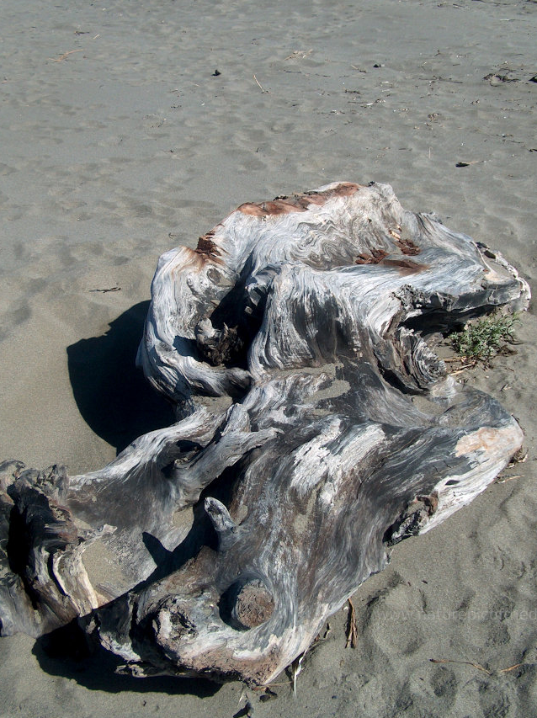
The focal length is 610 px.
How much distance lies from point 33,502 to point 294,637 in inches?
43.7

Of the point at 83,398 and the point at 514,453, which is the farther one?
the point at 83,398

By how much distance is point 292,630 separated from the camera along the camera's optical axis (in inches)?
83.0

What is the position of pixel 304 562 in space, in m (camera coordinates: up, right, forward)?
(-0.73, 0.13, 2.26)

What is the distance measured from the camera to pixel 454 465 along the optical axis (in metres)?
2.49

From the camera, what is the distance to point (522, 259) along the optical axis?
4499 millimetres

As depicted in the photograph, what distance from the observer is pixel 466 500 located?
2.53 m

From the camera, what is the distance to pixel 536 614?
245 cm

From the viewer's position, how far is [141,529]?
2512 millimetres

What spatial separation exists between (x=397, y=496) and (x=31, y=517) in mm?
1394

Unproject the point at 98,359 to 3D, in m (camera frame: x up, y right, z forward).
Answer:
(0.00, -1.07, 3.86)

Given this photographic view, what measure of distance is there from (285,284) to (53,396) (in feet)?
5.20

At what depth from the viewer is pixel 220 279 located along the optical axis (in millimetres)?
3568

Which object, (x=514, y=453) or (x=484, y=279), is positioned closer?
(x=514, y=453)

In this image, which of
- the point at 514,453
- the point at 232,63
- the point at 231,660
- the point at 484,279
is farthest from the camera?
the point at 232,63

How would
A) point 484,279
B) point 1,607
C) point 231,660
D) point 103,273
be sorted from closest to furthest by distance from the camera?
point 231,660 < point 1,607 < point 484,279 < point 103,273

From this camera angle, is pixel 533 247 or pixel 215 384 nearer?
pixel 215 384

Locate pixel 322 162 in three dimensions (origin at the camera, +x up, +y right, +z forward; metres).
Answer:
(1.95, 0.54, 6.00)

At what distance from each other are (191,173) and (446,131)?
280 centimetres

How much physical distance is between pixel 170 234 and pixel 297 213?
5.00 feet

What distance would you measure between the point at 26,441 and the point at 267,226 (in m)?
1.83

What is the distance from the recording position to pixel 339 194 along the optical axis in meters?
3.90

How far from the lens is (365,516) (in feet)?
7.79
